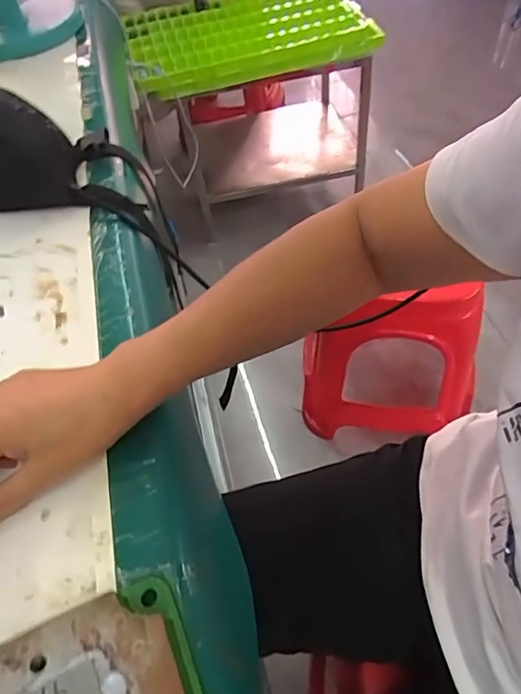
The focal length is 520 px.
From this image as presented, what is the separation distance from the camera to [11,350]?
423 millimetres

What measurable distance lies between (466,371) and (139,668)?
0.87m

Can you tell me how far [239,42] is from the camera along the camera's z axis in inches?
50.58

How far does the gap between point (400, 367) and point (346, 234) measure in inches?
39.52

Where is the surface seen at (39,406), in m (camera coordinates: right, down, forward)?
(-0.136, 0.036, 0.322)

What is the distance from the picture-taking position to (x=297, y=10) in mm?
1351

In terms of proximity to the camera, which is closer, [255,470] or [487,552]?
[487,552]

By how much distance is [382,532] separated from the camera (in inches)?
20.33

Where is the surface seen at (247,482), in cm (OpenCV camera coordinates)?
(-2.9, 29.5, 116.6)

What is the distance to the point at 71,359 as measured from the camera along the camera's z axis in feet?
1.37

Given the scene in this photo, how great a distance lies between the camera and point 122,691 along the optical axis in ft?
0.85

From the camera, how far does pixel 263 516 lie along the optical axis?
533mm

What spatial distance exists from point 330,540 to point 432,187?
35.7 cm

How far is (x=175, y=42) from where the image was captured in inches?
53.32

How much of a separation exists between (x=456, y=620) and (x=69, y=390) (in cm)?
32.7

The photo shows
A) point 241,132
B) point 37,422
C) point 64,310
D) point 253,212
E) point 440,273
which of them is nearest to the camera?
point 37,422

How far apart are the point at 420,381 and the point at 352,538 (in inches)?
34.04

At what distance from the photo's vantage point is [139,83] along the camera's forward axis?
3.824ft

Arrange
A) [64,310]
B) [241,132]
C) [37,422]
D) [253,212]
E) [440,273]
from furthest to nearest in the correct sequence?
[241,132], [253,212], [64,310], [440,273], [37,422]

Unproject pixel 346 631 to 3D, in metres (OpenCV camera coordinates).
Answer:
(0.080, 0.265, 0.506)

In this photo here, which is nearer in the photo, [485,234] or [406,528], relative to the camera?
[485,234]

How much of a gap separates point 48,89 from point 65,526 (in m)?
0.70

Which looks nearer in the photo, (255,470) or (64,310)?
(64,310)
